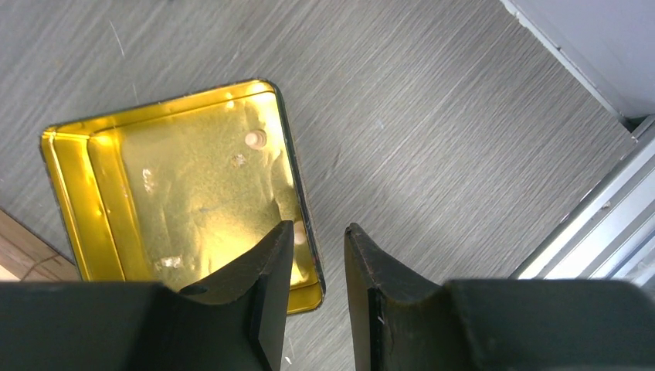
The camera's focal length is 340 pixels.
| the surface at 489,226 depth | 29.3 centimetres. |
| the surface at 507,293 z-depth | 3.3 centimetres. |
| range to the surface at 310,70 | 27.6 centimetres. |
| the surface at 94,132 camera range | 27.0 centimetres. |
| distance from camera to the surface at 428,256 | 29.5 centimetres. |
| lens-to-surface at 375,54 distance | 27.6 centimetres. |
